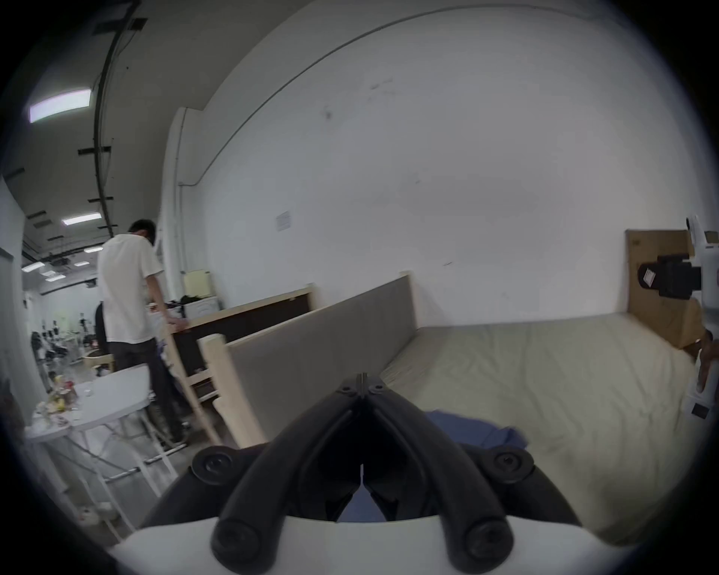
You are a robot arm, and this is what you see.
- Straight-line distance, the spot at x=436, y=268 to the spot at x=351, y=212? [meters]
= 0.73
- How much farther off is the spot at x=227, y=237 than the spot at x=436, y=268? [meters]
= 1.31
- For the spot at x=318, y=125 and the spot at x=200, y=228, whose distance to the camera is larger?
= spot at x=200, y=228
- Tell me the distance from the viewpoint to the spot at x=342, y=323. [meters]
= 0.71
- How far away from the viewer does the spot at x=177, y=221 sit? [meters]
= 2.98
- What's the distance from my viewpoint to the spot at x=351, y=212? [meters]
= 1.50
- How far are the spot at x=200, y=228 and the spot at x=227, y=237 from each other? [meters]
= 1.39
